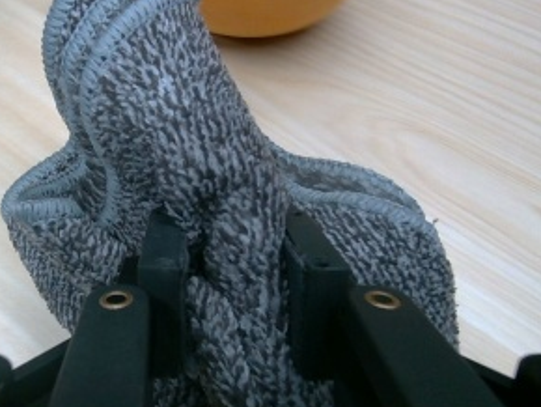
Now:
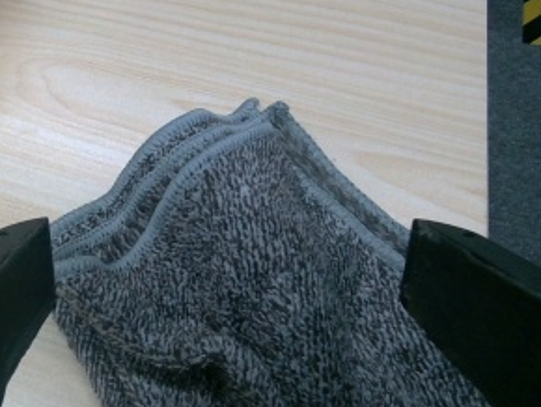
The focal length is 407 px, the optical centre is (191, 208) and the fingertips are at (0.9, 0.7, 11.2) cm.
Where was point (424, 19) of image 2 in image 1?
out of view
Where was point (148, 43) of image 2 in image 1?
[504, 135]
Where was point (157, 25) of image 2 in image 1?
[514, 118]
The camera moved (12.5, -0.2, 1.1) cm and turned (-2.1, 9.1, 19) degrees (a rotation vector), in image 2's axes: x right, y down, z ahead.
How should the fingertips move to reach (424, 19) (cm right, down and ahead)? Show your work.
Same point in image 1: out of view, so can't triangulate
Depth by eye ≈ 21.8 cm
Right of the camera = (x - centre x) * depth / focal length = (424 - 191) * 21.8 / 407 = 12.5 cm
Down from the camera = (y - centre y) * depth / focal length = (19 - 208) * 21.8 / 407 = -10.1 cm
From the fingertips = (right, down, depth) - fingertips = (12.5, -10.1, 21.8) - (0.9, 0.7, 11.2) = (11.6, -10.8, 10.6) cm
Between the fingers? no
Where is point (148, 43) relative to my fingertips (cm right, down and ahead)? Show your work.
Same point in image 1: (504, 135)
Lens distortion: small
Without the rotation = (504, 135) rotated by (2.1, -9.1, -19) degrees = (377, 47)
Shift in x = 377 - 148 = 229 px
Pixels from centre = 377 - 191 = 186 px
Depth = (focal length * move right - pixels from centre * move ahead) / shift = (407 * 12.5 - 186 * 1.1) / 229 = (5087.5 - 204.6) / 229 = 4882.9 / 229 = 21.3 cm
Right of the camera = (x - centre x) * depth / focal length = (148 - 191) * 21.3 / 407 = -2.3 cm
Down from the camera = (y - centre y) * depth / focal length = (43 - 208) * 21.3 / 407 = -8.6 cm
From the fingertips = (right, down, depth) - fingertips = (-2.3, -8.6, 21.3) - (0.9, 0.7, 11.2) = (-3.2, -9.3, 10.1) cm
Between the fingers? no
